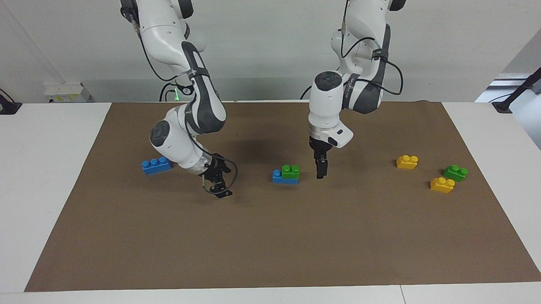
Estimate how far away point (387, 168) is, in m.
1.031
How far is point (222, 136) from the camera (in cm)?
112.4
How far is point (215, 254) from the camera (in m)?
0.837
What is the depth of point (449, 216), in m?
0.924
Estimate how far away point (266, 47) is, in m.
1.692
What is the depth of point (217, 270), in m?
0.809
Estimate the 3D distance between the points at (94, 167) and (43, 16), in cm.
112.3
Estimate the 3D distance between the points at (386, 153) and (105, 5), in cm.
166.5
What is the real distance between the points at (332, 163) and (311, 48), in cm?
100.2
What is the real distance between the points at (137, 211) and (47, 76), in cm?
154.8
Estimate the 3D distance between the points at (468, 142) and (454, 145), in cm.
7.5
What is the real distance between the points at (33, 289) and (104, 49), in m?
1.432
